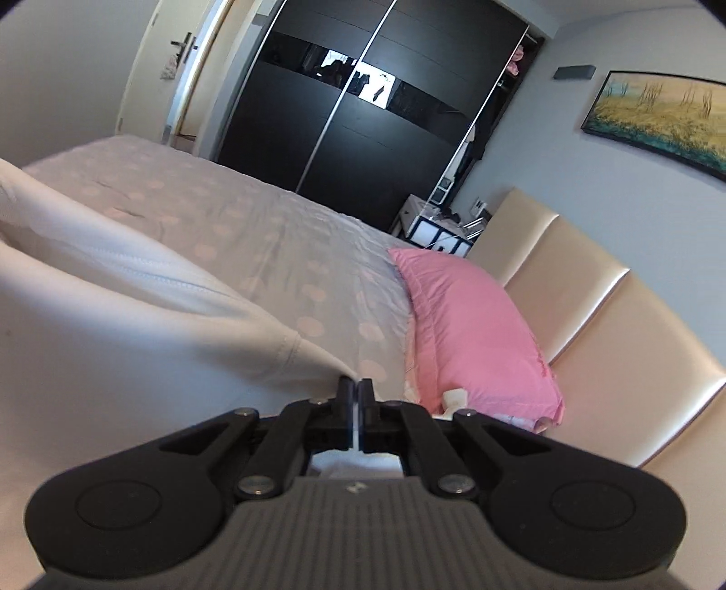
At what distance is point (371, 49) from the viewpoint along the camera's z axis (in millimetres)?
1741

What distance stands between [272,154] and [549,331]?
198.1cm

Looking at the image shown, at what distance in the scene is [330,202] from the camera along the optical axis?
2.282m

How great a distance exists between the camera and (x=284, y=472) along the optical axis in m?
0.061

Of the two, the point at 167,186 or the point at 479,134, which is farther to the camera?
the point at 479,134

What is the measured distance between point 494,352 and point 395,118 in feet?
5.948

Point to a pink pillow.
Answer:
(471, 327)

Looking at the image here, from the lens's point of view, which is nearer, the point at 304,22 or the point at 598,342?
the point at 598,342

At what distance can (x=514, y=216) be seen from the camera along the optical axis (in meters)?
1.385

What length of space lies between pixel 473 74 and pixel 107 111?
8.246 ft

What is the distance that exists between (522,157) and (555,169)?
0.349m

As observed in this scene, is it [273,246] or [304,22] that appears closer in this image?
[273,246]

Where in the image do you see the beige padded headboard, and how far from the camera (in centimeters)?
(612, 345), 70.0 centimeters

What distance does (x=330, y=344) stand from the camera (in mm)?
792

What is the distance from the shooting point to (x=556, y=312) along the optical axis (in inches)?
37.42

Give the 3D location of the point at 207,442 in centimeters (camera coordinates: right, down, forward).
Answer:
(-3.8, 3.4, 7.5)

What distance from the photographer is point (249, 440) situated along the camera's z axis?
0.080 m

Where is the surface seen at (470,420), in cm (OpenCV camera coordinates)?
(3.0, 3.0, 8.5)

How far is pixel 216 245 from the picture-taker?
2.895ft
